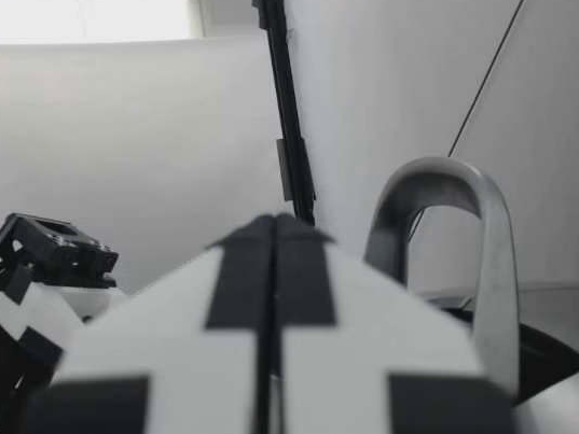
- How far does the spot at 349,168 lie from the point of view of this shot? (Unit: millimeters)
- 803 millimeters
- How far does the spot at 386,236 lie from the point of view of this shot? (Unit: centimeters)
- 33.6 centimeters
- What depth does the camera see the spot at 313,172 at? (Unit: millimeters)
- 881 millimeters
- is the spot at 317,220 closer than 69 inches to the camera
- Yes
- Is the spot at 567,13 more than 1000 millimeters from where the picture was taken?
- No
